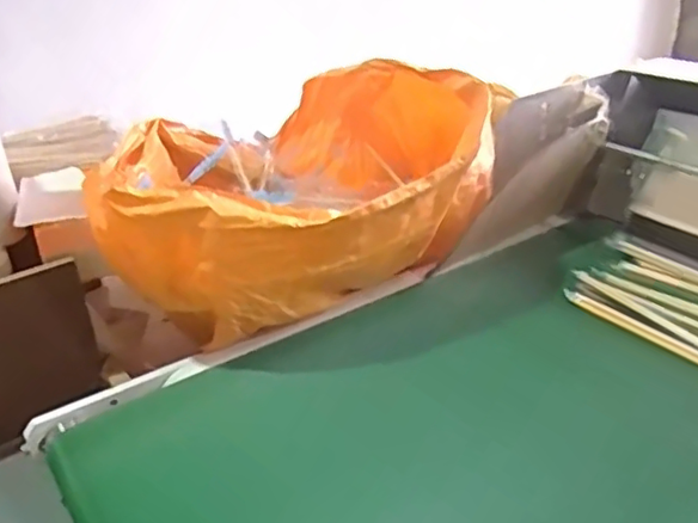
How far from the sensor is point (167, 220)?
22.56 inches

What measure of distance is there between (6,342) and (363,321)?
1.188 feet

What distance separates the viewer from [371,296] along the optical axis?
2.472ft

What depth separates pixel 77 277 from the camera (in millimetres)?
711

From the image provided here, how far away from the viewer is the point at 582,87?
34.51 inches

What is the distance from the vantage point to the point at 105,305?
78.6cm

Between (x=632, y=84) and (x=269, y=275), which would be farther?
(x=632, y=84)

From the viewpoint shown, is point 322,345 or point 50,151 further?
point 50,151

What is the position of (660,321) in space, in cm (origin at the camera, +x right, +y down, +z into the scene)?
(28.7, 5.6, 66.4)

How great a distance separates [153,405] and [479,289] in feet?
1.141

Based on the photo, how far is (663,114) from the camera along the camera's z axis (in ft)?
2.983

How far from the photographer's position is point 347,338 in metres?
0.692

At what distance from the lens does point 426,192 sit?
636 millimetres

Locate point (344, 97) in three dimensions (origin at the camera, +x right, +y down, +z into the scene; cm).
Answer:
(-0.6, -21.3, 90.9)

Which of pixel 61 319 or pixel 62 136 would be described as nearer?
pixel 61 319

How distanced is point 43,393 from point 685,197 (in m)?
0.705

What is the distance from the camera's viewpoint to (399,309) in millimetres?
723

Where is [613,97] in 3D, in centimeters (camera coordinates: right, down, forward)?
(32.4, -20.1, 87.6)

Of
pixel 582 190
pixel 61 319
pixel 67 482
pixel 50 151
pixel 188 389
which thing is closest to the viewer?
pixel 67 482

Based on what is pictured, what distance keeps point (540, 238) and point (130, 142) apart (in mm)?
495

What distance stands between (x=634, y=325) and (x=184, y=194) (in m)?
0.428

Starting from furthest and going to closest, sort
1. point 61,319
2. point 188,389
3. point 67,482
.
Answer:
point 61,319 → point 188,389 → point 67,482

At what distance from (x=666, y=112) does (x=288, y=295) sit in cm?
56.6
